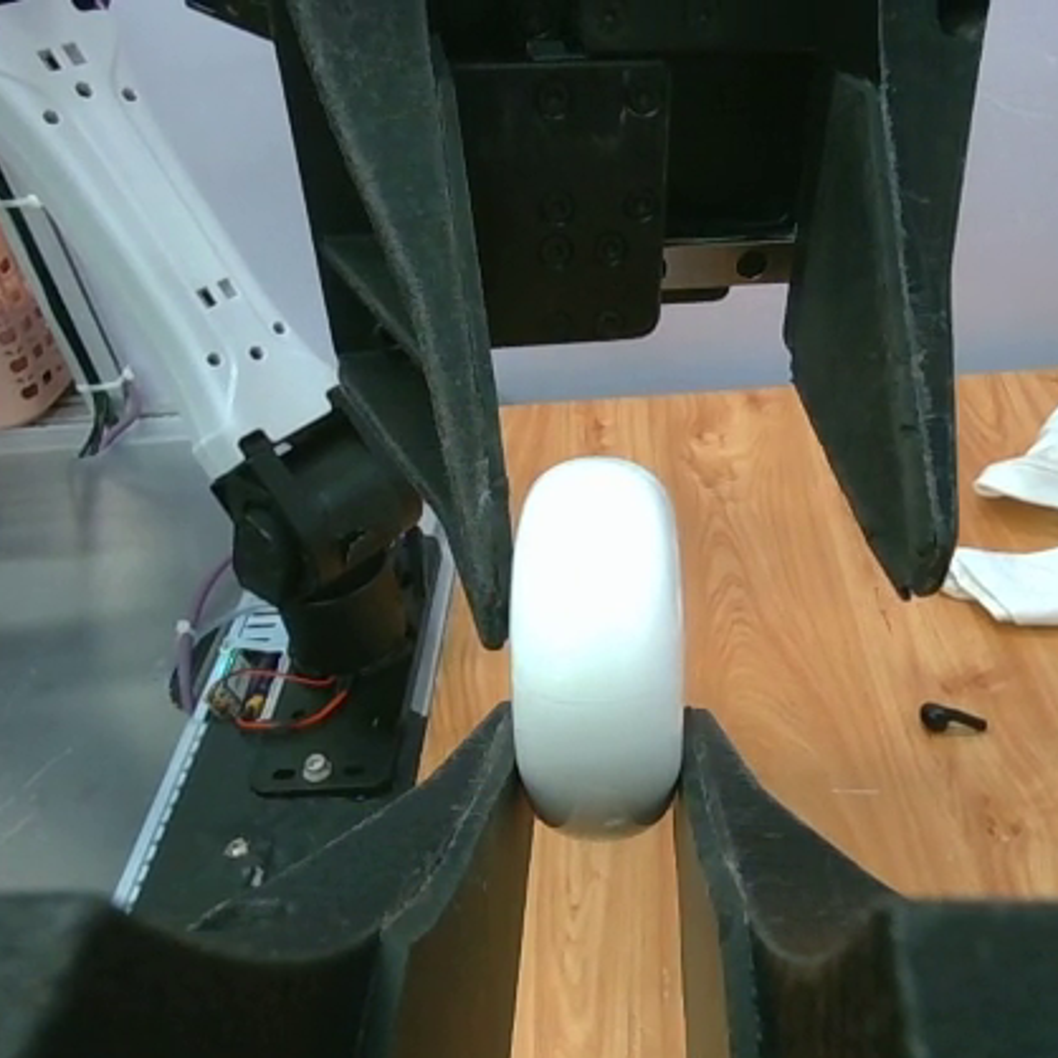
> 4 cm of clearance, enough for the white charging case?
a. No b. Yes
b
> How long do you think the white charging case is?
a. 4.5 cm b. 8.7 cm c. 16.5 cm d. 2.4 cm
a
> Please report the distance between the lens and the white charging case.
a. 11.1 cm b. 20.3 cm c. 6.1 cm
a
